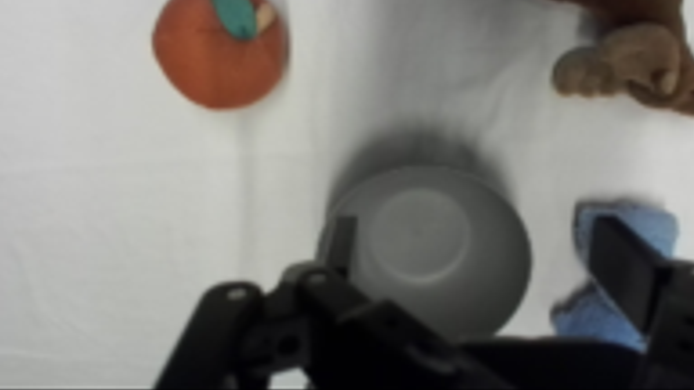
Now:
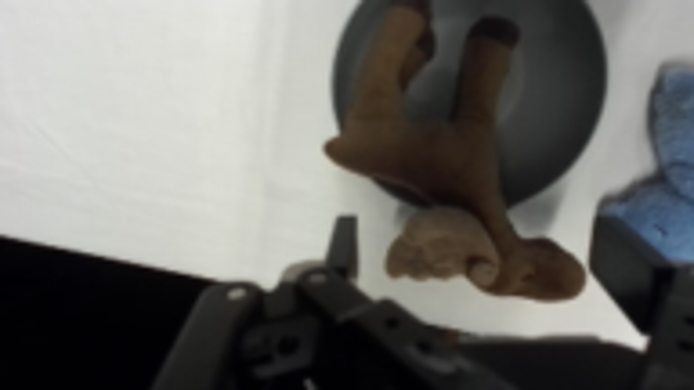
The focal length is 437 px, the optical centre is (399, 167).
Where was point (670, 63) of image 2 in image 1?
[583, 201]
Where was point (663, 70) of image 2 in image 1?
[578, 209]
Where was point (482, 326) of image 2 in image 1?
out of view
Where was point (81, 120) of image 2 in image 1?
[100, 312]
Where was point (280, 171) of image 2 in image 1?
hidden
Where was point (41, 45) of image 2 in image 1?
[58, 258]
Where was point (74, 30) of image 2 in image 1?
[86, 243]
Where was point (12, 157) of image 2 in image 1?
[41, 350]
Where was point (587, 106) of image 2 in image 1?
[521, 259]
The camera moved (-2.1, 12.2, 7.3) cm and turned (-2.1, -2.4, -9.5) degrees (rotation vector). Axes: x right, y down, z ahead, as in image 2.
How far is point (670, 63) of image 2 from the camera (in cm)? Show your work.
Same point in image 1: (583, 201)
Lens distortion: small
With the camera's turn undone = (583, 201) rotated by (2.1, 2.4, 9.5) degrees = (597, 217)
Disparity in y = 217 - 63 = 154 px
Pixels from centre = 217 - 167 = 50 px
Depth = (focal length * move down - pixels from centre * move ahead) / disparity = (437 * 12.2 - 50 * 7.3) / 154 = (5331.4 - 365) / 154 = 4966.4 / 154 = 32.2 cm
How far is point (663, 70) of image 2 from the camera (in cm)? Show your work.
Same point in image 1: (578, 209)
Lens distortion: small
With the camera's turn undone = (578, 209) rotated by (2.1, 2.4, 9.5) degrees = (591, 224)
Disparity in y = 224 - 70 = 154 px
Pixels from centre = 224 - 167 = 57 px
Depth = (focal length * move down - pixels from centre * move ahead) / disparity = (437 * 12.2 - 57 * 7.3) / 154 = (5331.4 - 416.1) / 154 = 4915.3 / 154 = 31.9 cm
